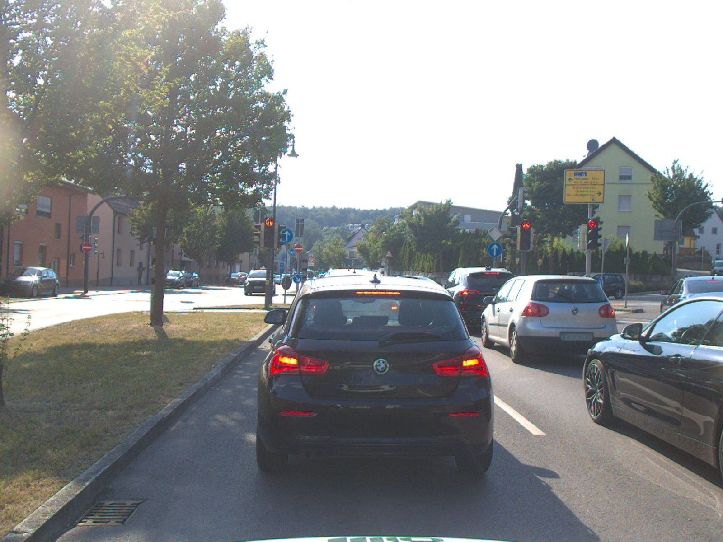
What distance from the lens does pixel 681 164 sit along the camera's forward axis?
59.6 metres

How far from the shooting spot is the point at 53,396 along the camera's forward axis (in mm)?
7704

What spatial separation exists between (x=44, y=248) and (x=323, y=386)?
159 ft

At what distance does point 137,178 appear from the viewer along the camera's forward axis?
1567cm

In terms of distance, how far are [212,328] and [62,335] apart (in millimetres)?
3573

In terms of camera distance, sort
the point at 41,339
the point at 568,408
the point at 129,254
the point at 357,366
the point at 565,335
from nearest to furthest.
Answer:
the point at 357,366, the point at 568,408, the point at 565,335, the point at 41,339, the point at 129,254

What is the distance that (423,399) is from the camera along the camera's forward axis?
191 inches

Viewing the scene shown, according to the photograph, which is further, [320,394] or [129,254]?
[129,254]

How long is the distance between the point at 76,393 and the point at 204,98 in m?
9.15

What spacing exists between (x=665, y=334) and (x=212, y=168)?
40.1 ft

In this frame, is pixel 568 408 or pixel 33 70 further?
pixel 568 408

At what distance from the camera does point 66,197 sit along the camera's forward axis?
5141 centimetres

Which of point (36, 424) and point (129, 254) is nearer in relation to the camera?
point (36, 424)

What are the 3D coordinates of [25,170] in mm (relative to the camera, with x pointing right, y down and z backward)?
(-3427, -979, -7371)

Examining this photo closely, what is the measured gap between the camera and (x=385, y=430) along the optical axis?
193 inches

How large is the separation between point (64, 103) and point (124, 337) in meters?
9.02

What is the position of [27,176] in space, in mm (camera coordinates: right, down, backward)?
(-3481, -935, -7535)

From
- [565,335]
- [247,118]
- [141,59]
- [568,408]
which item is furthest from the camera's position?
[247,118]

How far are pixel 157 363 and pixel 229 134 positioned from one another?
6.48m

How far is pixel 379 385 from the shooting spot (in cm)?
486

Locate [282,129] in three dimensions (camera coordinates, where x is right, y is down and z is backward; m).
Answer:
(-1.81, -3.09, -16.65)

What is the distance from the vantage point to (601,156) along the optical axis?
70.1 metres

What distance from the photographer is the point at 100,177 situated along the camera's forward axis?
51.0 feet
